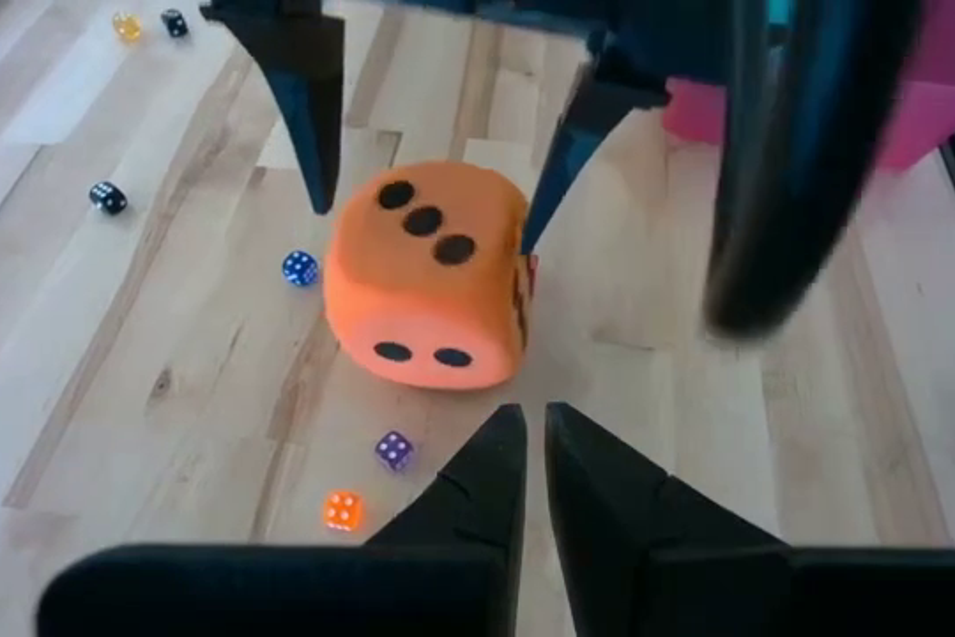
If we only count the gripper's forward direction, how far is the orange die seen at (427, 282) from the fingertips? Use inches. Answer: about 4.5 inches
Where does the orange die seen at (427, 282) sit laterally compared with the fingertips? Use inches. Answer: left 1.3 inches
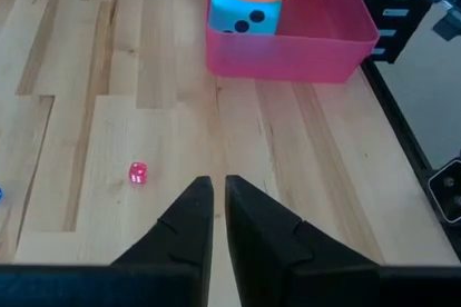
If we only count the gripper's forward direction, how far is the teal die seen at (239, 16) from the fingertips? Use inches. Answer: about 12.4 inches
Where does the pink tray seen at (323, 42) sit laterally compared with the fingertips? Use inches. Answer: right 5.1 inches
